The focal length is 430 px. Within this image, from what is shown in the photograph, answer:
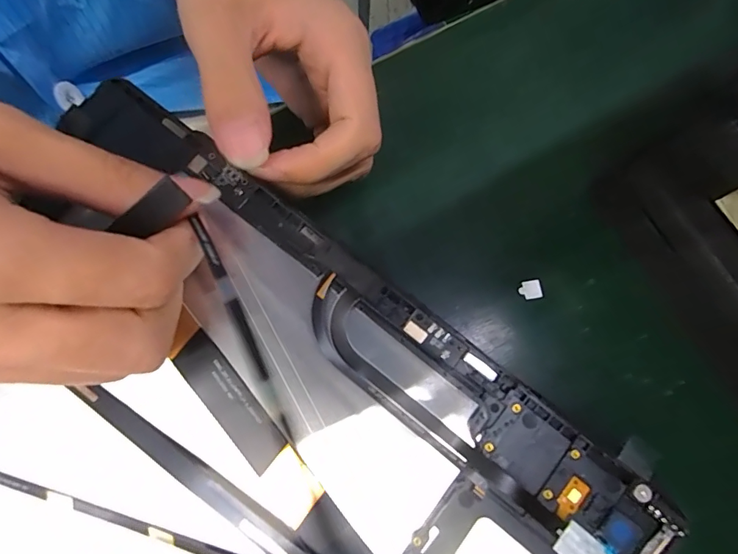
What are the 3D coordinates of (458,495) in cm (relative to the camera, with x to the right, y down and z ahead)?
(2.7, 6.5, 12.9)

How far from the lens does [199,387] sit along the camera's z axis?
13.8 cm

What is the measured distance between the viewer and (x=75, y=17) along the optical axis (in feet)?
0.791

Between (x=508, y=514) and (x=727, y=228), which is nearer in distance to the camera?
(x=508, y=514)

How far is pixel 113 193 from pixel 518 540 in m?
0.153

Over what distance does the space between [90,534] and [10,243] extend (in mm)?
113

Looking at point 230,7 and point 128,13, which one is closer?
point 230,7

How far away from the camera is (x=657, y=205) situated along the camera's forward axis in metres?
0.174

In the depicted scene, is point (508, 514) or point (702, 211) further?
point (702, 211)

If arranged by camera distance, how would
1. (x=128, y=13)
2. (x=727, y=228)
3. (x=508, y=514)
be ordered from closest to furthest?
(x=508, y=514)
(x=727, y=228)
(x=128, y=13)

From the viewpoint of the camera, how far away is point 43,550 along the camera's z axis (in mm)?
141

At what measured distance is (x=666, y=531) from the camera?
12.4cm

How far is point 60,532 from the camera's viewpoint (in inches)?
5.73

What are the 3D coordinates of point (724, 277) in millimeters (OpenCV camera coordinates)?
(134, 0, 162)

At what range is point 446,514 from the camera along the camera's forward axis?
12.9cm

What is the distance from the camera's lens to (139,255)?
0.109 meters

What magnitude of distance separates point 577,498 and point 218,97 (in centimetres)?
16.7

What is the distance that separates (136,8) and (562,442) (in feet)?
1.005

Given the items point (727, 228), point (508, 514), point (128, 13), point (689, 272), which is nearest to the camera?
point (508, 514)

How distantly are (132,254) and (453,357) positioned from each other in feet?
0.315

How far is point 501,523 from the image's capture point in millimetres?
129

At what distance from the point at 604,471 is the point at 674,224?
4.02 inches

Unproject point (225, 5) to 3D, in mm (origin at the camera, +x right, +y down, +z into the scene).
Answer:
(-49, -92, 146)
